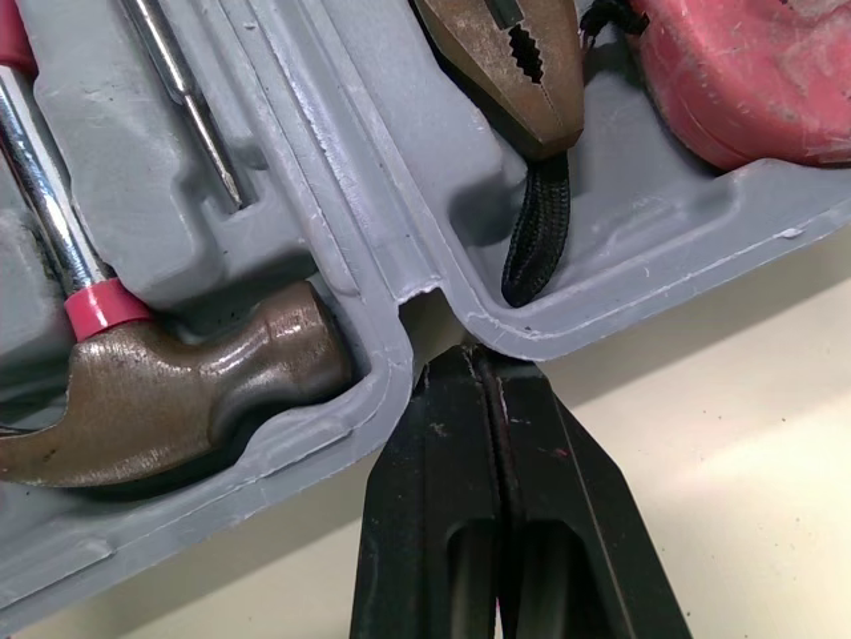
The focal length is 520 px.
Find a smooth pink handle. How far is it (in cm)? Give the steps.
Pixel: (104, 305)
Edges: (70, 318), (134, 297)
Size in pixels = sqrt((134 - 70)^2 + (318 - 297)^2) = 67 px
True size ≈ 1.1 cm
Depth = focal length * true size / size in pixels = 520 * 1.1 / 67 = 8.5 cm
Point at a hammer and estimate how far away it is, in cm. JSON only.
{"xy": [154, 400], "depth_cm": 8.7}
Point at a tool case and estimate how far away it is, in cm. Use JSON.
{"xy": [388, 187], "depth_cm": 8.6}
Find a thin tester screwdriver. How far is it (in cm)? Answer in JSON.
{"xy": [152, 36], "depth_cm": 9.2}
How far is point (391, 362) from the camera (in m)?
0.083
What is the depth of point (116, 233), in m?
0.090
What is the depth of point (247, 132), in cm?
9.0
